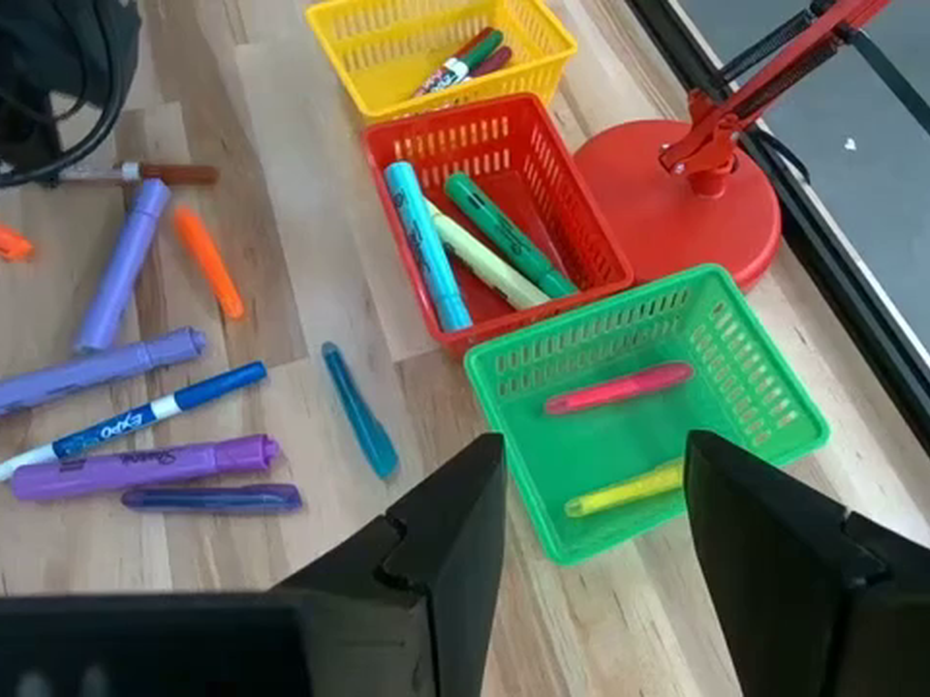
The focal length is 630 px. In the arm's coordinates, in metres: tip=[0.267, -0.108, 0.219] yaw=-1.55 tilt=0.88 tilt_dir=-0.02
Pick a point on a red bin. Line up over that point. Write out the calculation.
Red bin: at (495, 138)
Where the gripper would land: (541, 612)
Error right in the image ≈ -0.034 m
Error up in the image ≈ 0.282 m
Image right, in the arm's axes = (cos(yaw), sin(yaw)) = (cos(-1.55), sin(-1.55)) = (0.021, -1.000)
Image up, in the arm's axes = (-sin(yaw), cos(yaw)) = (1.000, 0.021)
Move = error right · image right + error up · image up = -0.034 · (0.021, -1.000) + 0.282 · (1.000, 0.021) = (0.281, 0.040) m
New position = tip + move = (0.267, -0.108) + (0.281, 0.040) = (0.548, -0.068) m
Distance to move = √(0.281² + 0.040²) = 0.284 m
Lined up to begin with (within 0.02 m)? 0.284 ≥ 0.02, so no
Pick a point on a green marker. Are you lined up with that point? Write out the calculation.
Green marker: at (527, 260)
Where the gripper would land: (541, 612)
Error right in the image ≈ -0.011 m
Error up in the image ≈ 0.197 m
Image right, in the arm's axes = (cos(yaw), sin(yaw)) = (cos(-1.55), sin(-1.55)) = (0.021, -1.000)
Image up, in the arm's axes = (-sin(yaw), cos(yaw)) = (1.000, 0.021)
Move = error right · image right + error up · image up = -0.011 · (0.021, -1.000) + 0.197 · (1.000, 0.021) = (0.197, 0.015) m
New position = tip + move = (0.267, -0.108) + (0.197, 0.015) = (0.464, -0.093) m
Distance to move = √(0.197² + 0.015²) = 0.198 m
Lined up (within 0.02 m)? 0.198 ≥ 0.02, so no
